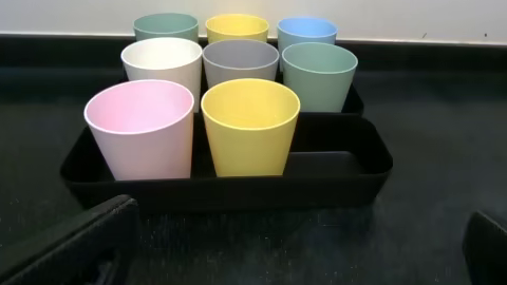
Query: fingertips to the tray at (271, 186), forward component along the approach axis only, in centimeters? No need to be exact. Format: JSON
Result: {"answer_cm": 14}
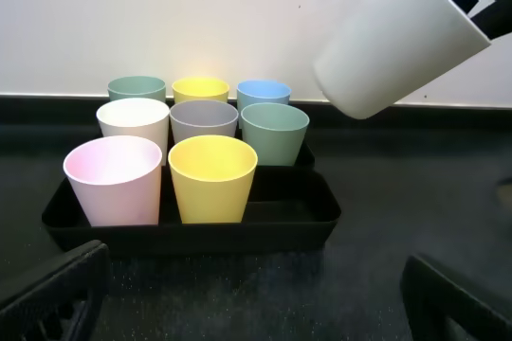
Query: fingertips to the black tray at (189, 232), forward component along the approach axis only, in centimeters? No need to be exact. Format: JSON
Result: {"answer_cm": 14}
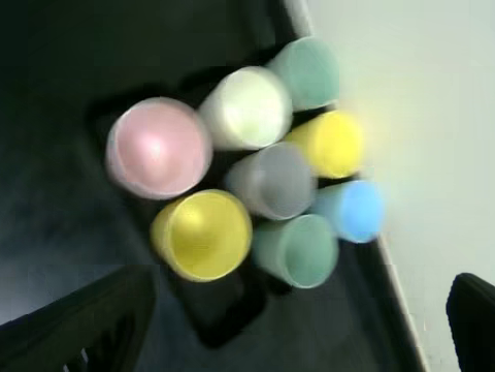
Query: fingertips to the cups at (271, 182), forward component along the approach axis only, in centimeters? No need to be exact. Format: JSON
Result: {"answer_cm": 26}
